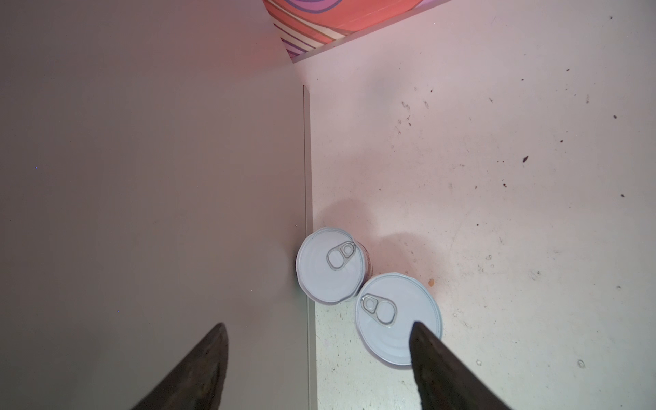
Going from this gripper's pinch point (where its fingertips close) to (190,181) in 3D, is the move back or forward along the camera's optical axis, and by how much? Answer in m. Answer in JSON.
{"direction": "forward", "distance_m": 0.043}

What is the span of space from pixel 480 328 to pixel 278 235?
22.3 centimetres

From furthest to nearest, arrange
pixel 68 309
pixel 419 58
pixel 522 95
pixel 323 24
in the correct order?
pixel 323 24, pixel 419 58, pixel 522 95, pixel 68 309

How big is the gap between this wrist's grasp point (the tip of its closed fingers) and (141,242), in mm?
87

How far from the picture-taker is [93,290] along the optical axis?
3.42 inches

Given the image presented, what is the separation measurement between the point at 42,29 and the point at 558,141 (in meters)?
0.405

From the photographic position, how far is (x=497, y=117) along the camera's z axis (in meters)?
0.283

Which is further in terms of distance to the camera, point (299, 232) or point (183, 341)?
point (299, 232)

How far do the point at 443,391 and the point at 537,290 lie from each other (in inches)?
9.40

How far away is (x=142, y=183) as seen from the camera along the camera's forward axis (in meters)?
0.110

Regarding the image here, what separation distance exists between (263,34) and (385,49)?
0.697ft

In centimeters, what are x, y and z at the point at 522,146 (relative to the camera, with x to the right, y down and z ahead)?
(24.0, -6.2, 26.4)

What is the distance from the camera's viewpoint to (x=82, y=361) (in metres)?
0.081

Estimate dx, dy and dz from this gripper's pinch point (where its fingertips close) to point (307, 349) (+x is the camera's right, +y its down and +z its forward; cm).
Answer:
(-0.7, 10.6, 17.0)

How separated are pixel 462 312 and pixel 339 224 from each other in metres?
0.162

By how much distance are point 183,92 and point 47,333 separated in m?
0.124

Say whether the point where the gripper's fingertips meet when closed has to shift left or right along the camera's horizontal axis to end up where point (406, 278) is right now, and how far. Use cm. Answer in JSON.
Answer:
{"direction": "right", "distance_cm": 8.7}

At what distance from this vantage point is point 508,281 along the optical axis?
0.769 feet

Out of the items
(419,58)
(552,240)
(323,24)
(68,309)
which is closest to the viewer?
(68,309)

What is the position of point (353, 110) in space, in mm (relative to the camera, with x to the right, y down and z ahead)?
(60, -138, 359)

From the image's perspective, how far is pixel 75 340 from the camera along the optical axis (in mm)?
80

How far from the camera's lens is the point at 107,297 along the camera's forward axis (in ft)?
0.299

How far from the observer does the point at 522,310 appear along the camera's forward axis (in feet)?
0.736

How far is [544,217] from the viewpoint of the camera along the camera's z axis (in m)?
0.239

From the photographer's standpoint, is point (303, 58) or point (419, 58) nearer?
point (419, 58)

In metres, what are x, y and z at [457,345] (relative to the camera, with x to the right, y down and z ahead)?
(0.146, 0.135, 0.234)

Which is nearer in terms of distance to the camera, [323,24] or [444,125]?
[444,125]
